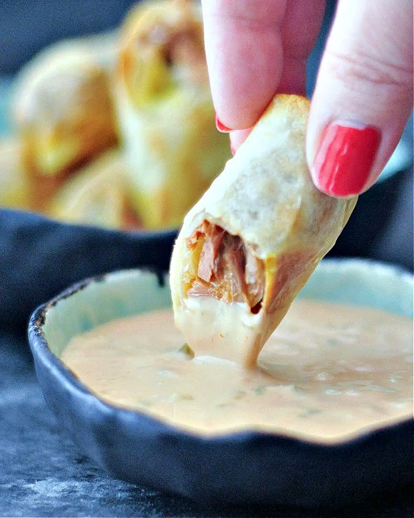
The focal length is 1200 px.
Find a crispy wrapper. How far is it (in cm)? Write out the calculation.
Pixel: (253, 240)
Endpoints: (209, 349), (307, 101)
Size in the image = sqrt((307 - 209)^2 + (349 - 101)^2) = 267 px
Real size: about 5.2 cm
Distance = focal length * real size / size in the image = 1200 * 5.2 / 267 = 23.4 cm
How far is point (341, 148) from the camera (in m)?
0.218
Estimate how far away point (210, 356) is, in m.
0.242
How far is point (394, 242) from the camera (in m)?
0.318
